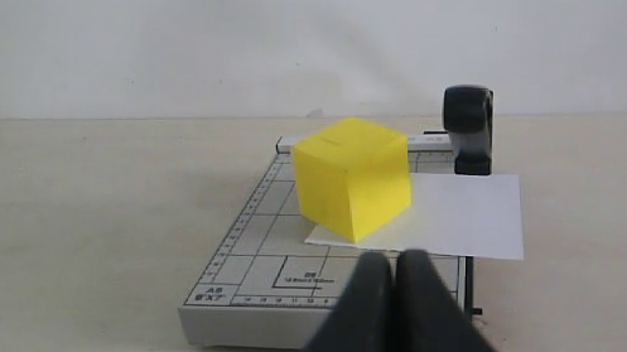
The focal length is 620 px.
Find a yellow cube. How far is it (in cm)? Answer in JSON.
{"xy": [351, 167], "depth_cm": 41.0}
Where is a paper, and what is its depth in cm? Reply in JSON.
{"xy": [461, 215], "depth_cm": 45.0}
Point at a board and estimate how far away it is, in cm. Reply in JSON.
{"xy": [269, 287], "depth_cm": 39.6}
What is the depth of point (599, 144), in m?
0.611
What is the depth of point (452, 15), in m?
0.650
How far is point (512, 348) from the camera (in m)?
0.383
